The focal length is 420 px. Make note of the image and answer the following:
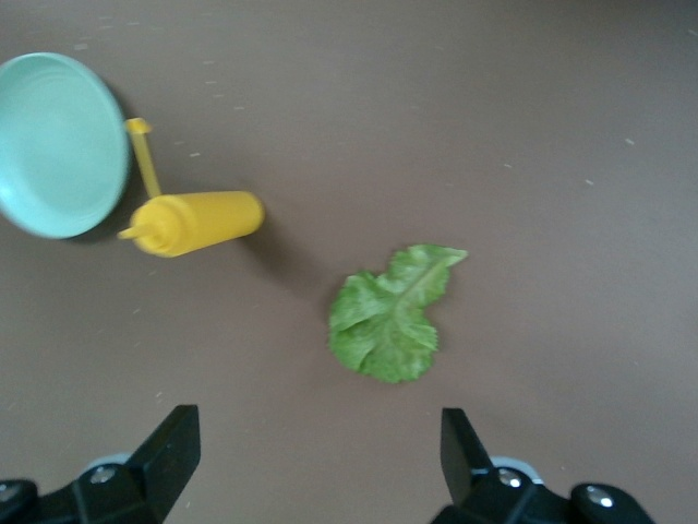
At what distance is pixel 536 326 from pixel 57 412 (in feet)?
1.996

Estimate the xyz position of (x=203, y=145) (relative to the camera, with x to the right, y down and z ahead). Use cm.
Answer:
(-15.9, -12.7, 45.1)

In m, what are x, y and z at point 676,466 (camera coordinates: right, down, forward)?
(0.310, 0.194, 0.400)

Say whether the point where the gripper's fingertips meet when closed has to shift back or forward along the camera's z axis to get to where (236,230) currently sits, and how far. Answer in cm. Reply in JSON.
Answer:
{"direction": "forward", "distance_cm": 23.6}

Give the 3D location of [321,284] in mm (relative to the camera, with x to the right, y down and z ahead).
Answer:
(-32, 22, 447)

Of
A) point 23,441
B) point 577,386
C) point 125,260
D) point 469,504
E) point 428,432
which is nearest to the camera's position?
point 469,504

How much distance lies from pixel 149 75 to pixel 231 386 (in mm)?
358

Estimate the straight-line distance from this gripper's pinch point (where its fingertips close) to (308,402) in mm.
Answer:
326

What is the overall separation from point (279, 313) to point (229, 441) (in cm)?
17.8

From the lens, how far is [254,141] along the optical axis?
1.437 ft

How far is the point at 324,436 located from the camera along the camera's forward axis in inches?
18.73

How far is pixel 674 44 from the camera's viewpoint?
0.346m

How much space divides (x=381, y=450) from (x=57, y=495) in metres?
0.400

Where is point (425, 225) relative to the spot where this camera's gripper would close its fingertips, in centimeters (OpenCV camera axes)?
(8.3, -9.7, 25.0)

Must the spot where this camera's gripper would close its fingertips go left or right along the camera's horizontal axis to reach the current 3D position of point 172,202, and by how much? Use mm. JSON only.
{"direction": "left", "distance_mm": 120}

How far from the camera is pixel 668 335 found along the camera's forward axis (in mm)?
382

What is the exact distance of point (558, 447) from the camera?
0.420 meters

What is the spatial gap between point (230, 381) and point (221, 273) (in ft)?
0.421

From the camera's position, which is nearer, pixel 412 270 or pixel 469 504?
pixel 469 504

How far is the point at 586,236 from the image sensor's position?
1.259 ft

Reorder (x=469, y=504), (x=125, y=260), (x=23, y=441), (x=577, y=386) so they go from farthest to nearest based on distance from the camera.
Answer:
(x=23, y=441) > (x=125, y=260) > (x=577, y=386) > (x=469, y=504)

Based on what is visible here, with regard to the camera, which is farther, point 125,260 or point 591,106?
point 125,260

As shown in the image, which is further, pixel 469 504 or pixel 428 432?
pixel 428 432

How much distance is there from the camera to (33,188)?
504 mm

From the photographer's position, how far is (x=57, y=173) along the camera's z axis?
49.3 centimetres

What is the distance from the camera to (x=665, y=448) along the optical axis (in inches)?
15.70

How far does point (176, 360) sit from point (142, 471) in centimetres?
42.5
